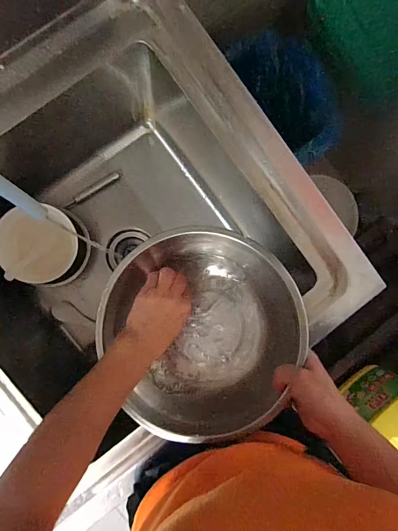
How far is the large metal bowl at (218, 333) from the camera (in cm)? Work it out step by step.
Edges: (202, 228), (202, 442)
Real size ≈ 30.3 cm
Size in pixels = 442 − 228 = 214 px
Focal length ≈ 330 px
Distance from the camera = focal length × real size ÷ size in pixels = 330 × 30.3 ÷ 214 = 46.7 cm
